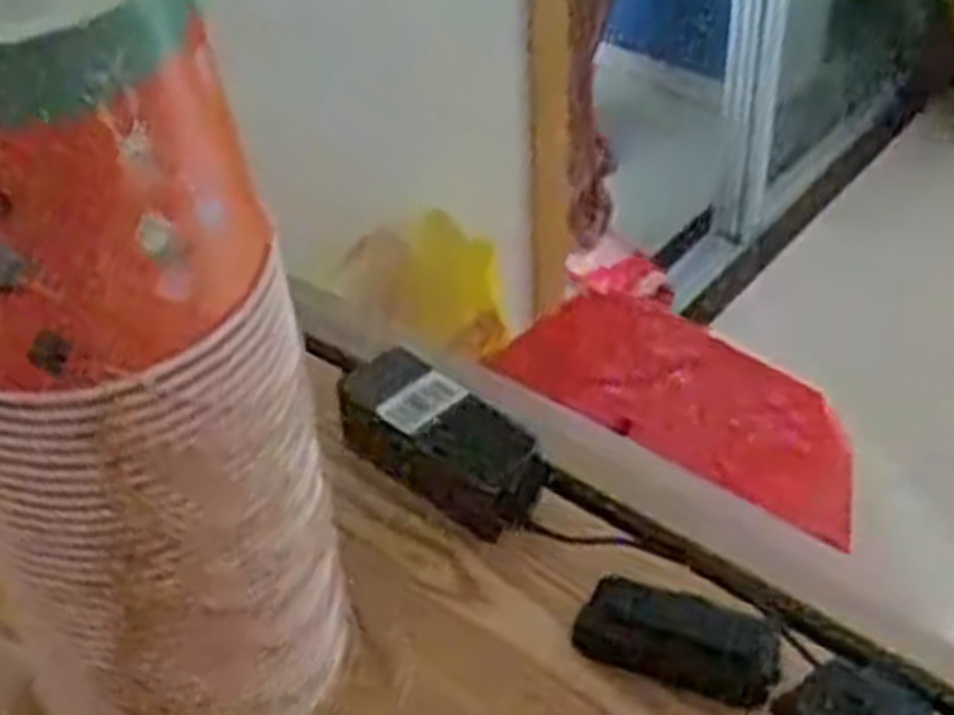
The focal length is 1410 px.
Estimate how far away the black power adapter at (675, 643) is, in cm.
74.4
